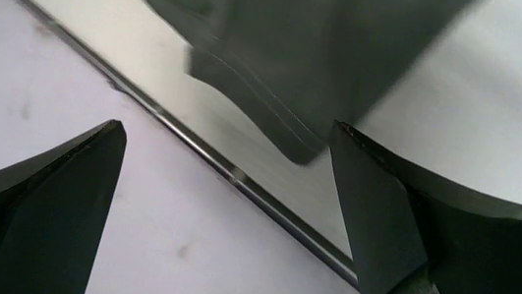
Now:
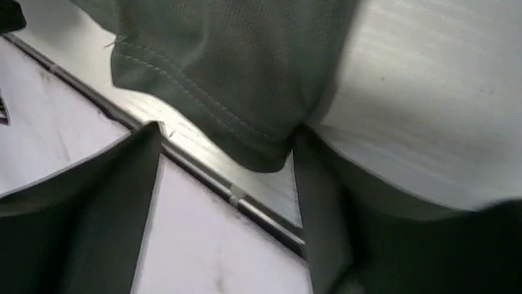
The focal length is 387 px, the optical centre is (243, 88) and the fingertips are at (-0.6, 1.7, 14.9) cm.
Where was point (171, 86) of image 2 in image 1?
[242, 86]
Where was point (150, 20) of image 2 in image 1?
[245, 31]
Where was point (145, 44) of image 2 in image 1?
[230, 47]
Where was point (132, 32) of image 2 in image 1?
[224, 36]
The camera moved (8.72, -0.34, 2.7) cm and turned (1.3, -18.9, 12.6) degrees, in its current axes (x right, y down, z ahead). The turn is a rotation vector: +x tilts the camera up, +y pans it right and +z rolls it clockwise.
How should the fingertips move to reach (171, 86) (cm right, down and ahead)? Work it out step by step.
Same point in image 1: (242, 86)
Lens distortion: small
With the camera's turn undone = (242, 86) rotated by (-1.3, 18.9, -12.6) degrees = (374, 81)
Disparity in x = 374 - 171 = 203 px
Pixels from centre = 374 - 243 = 131 px
Depth = (focal length · move right - pixels from centre · move ahead) / disparity = (387 · 8.72 - 131 · 2.7) / 203 = (3374.64 - 353.7) / 203 = 3020.94 / 203 = 14.9 cm
Right of the camera = (x - centre x) · depth / focal length = (171 - 243) · 14.9 / 387 = -2.8 cm
Down from the camera = (y - centre y) · depth / focal length = (86 - 88) · 14.9 / 387 = -0.1 cm
From the fingertips = (right, down, depth) - fingertips = (-2.8, -0.1, 14.9) - (-0.6, 1.7, 14.9) = (-2.2, -1.8, 0.0) cm
Between the fingers? maybe
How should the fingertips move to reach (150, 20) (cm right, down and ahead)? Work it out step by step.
Same point in image 1: (245, 31)
Lens distortion: small
With the camera's turn undone = (245, 31) rotated by (-1.3, 18.9, -12.6) degrees = (364, 24)
Disparity in x = 364 - 150 = 214 px
Pixels from centre = 364 - 243 = 121 px
Depth = (focal length · move right - pixels from centre · move ahead) / disparity = (387 · 8.72 - 121 · 2.7) / 214 = (3374.64 - 326.7) / 214 = 3047.94 / 214 = 14.2 cm
Right of the camera = (x - centre x) · depth / focal length = (150 - 243) · 14.2 / 387 = -3.4 cm
Down from the camera = (y - centre y) · depth / focal length = (20 - 88) · 14.2 / 387 = -2.5 cm
From the fingertips = (right, down, depth) - fingertips = (-3.4, -2.5, 14.2) - (-0.6, 1.7, 14.9) = (-2.8, -4.2, -0.7) cm
Between the fingers? no
